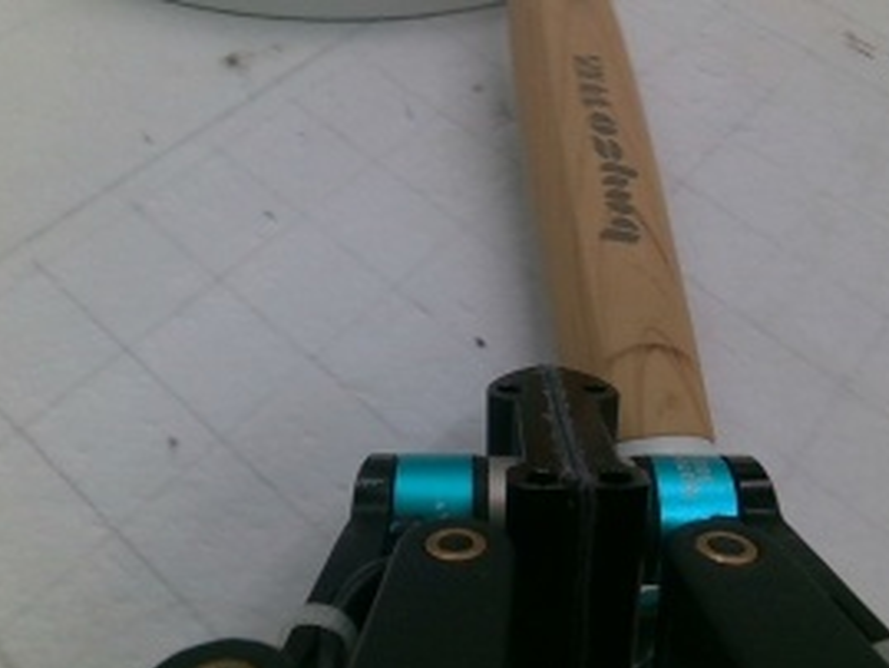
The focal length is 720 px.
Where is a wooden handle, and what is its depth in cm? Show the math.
Pixel: (599, 203)
Edge pixels: (539, 233), (666, 208)
Apparent size = √((666 - 539)² + (233 - 208)²) = 129 px
Real size ≈ 2.3 cm
Depth = focal length × real size / apparent size = 720 × 2.3 / 129 = 12.8 cm
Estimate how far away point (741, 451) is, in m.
0.121
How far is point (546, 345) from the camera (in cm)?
12.8
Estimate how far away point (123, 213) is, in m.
0.134
